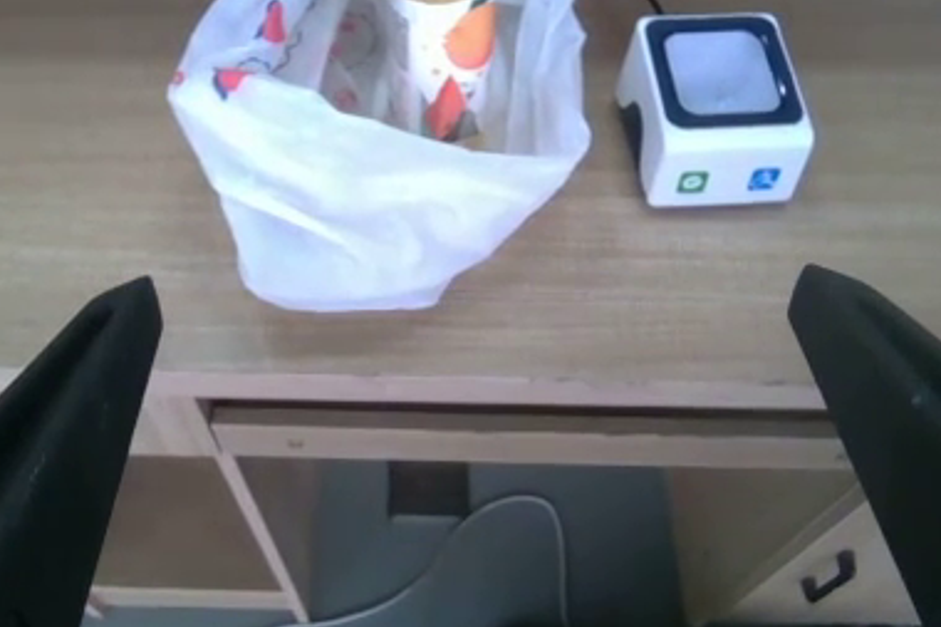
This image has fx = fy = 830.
Q: Check whether the width of the white barcode scanner is under 200 mm.
A: Yes.
Q: Which has the larger distance to the camera, the bag or the white barcode scanner?
A: The white barcode scanner.
Q: I'm wondering how far the bag at pixel (372, 209) is from the white barcode scanner at pixel (711, 107). Roughly is fine.
A: 226 mm.
